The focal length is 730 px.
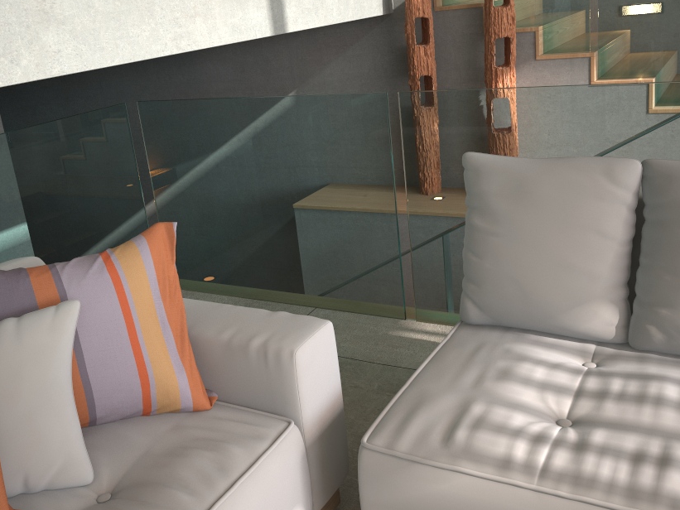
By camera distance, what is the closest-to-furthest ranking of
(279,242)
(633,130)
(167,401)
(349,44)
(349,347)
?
(167,401) → (633,130) → (349,347) → (279,242) → (349,44)

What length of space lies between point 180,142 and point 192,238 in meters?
0.48

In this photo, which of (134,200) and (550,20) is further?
(550,20)

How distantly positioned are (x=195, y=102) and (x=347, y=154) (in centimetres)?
80

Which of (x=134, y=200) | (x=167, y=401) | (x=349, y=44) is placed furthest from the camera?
(x=349, y=44)

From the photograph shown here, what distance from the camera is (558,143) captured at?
2.60m

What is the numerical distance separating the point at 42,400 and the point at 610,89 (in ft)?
6.50

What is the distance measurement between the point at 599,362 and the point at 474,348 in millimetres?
323

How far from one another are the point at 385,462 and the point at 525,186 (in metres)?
0.84

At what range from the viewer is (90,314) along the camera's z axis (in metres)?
1.74

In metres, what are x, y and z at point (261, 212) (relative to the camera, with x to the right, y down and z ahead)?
(-0.36, -0.20, 3.35)

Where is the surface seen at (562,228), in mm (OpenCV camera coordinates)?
(592, -70, 1967)

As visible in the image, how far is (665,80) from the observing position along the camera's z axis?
14.1 feet

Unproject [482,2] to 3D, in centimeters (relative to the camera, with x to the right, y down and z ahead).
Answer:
(89, -158, 453)

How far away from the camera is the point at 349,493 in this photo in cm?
214

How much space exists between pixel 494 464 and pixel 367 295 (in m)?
1.70

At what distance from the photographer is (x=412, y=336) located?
3022mm

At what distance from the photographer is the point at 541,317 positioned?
2037 millimetres

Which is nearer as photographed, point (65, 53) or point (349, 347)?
point (65, 53)

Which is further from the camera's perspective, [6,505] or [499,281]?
[499,281]

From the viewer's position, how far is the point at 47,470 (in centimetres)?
159

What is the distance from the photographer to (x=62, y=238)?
322 cm

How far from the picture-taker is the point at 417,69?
15.3 feet
